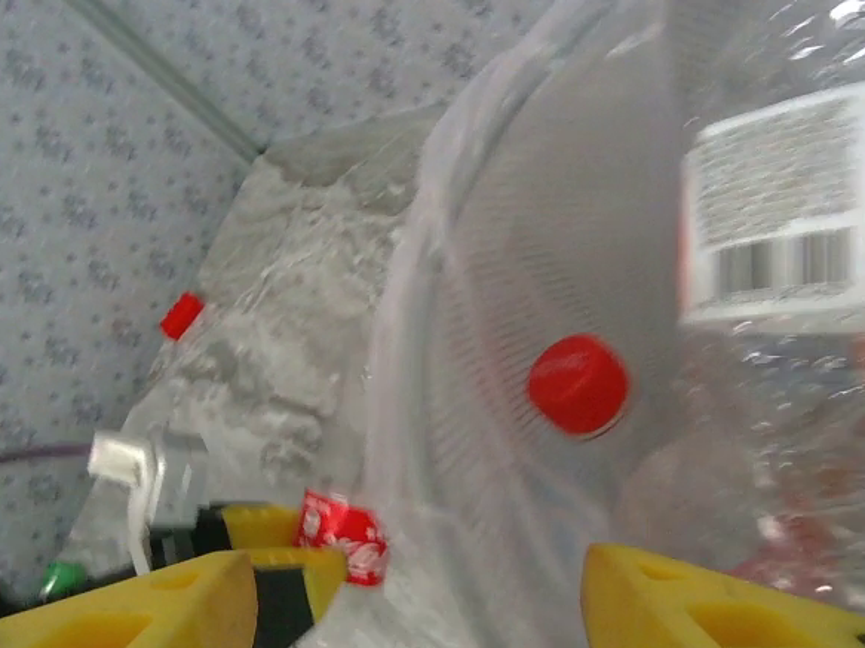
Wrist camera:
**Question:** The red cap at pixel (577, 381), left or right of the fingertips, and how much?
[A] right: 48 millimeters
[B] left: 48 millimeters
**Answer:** [A]

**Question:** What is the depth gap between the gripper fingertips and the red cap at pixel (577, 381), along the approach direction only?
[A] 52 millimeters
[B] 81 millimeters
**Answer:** [B]

